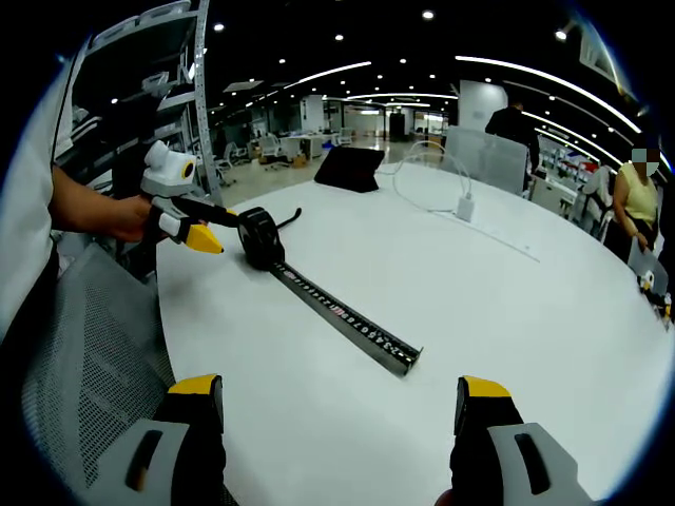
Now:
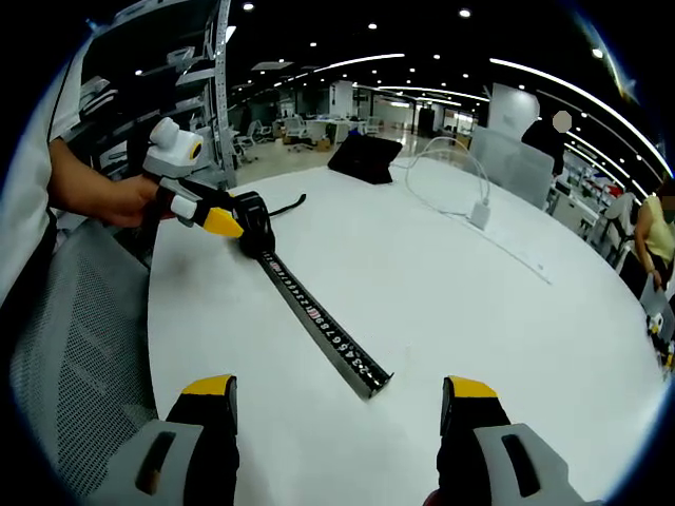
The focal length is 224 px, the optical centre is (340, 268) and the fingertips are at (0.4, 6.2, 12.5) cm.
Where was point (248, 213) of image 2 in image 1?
[258, 227]
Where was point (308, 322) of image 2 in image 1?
[334, 319]
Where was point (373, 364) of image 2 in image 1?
[403, 344]
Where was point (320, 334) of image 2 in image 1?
[348, 328]
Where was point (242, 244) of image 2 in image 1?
[248, 258]
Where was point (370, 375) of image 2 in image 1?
[402, 354]
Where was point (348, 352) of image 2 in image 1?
[377, 338]
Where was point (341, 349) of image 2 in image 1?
[370, 337]
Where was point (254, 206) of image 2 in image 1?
[263, 220]
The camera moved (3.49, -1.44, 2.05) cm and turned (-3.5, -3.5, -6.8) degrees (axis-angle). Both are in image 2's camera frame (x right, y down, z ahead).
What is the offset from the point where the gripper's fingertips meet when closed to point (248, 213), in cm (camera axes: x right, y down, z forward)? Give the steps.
Same point in image 1: (258, 227)
Lens distortion: too large to triangulate
Depth ~ 28.1 cm
Right of the camera ~ -12.6 cm
Down from the camera ~ -7.6 cm
From the fingertips = (right, down, depth) - fingertips = (-12.6, -7.6, 28.1) - (0.4, 6.2, 12.5) = (-13.0, -13.8, 15.6) cm
Between the fingers? no
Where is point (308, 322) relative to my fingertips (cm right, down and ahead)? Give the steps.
Same point in image 1: (334, 319)
Lens distortion: small
With the camera's turn undone = (334, 319) rotated by (3.5, 3.5, 6.8) degrees = (343, 305)
Parallax in x = 343 - 308 = 35 px
Pixels from centre = 343 - 340 = 3 px
Depth = (focal length * move right - pixels from centre * move ahead) / parallax = (224 * 3.49 - 3 * 2.05) / 35 = (781.76 - 6.15) / 35 = 775.61 / 35 = 22.2 cm
Right of the camera = (x - centre x) * depth / focal length = (308 - 340) * 22.2 / 224 = -3.2 cm
Down from the camera = (y - centre y) * depth / focal length = (322 - 268) * 22.2 / 224 = 5.4 cm
From the fingertips = (right, down, depth) - fingertips = (-3.2, 5.4, 22.2) - (0.4, 6.2, 12.5) = (-3.6, -0.8, 9.7) cm
Between the fingers? no
